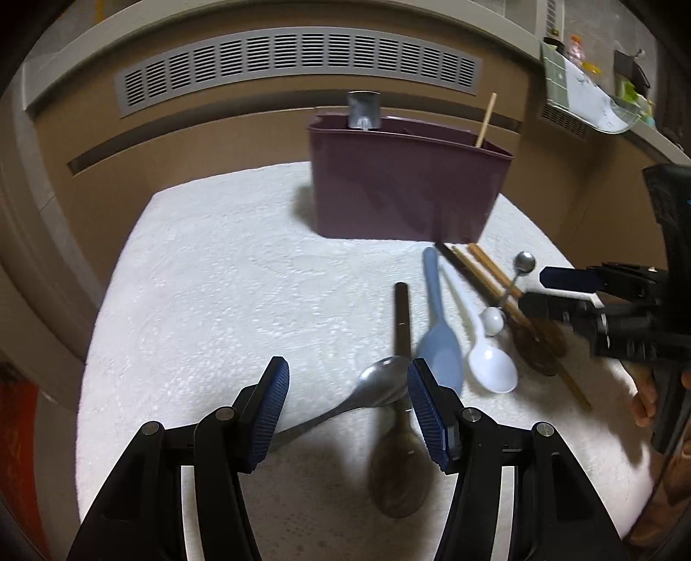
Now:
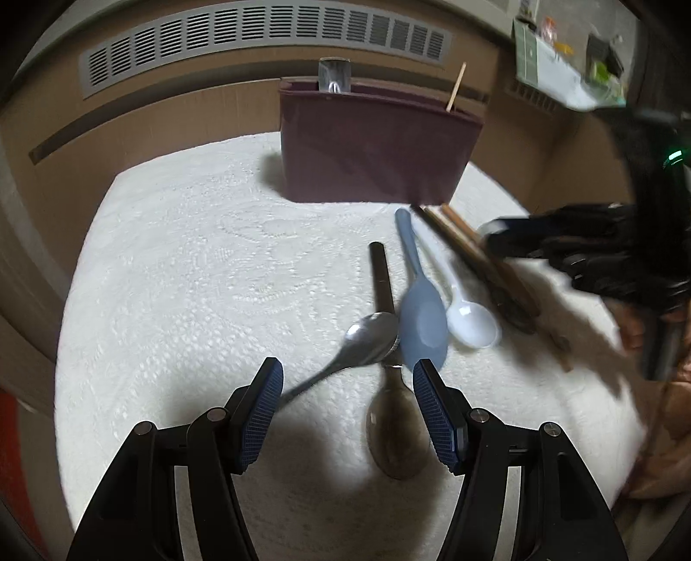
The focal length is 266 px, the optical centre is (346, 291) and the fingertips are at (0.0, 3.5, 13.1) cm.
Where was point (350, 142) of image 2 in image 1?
[378, 179]
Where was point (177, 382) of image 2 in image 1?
[198, 404]
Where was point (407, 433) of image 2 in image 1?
[409, 473]
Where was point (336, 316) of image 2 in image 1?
[354, 357]
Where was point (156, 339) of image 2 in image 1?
[181, 362]
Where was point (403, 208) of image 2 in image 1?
[430, 247]
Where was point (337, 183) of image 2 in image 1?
[366, 219]
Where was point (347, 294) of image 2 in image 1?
[367, 335]
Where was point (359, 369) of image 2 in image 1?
[371, 410]
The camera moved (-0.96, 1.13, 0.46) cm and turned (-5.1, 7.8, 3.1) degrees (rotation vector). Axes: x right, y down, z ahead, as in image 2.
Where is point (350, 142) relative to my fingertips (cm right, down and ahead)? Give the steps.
In image 1: (378, 179)
Lens distortion: too large to triangulate
Estimated depth ≈ 19.0 cm
Right of the camera ≈ 0.3 cm
Down from the camera ≈ -12.1 cm
From the fingertips = (right, down, depth) − fingertips = (0.3, -12.1, 19.0) − (0.0, 3.5, 13.1) = (0.3, -15.6, 5.9) cm
Between the fingers? no
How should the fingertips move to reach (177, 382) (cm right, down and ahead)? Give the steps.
In image 1: (198, 404)
Lens distortion: too large to triangulate
Estimated depth ≈ 12.2 cm
Right of the camera ≈ -9.6 cm
Down from the camera ≈ 5.1 cm
From the fingertips = (right, down, depth) − fingertips = (-9.6, 5.1, 12.2) − (0.0, 3.5, 13.1) = (-9.6, 1.6, -0.9) cm
Between the fingers? no
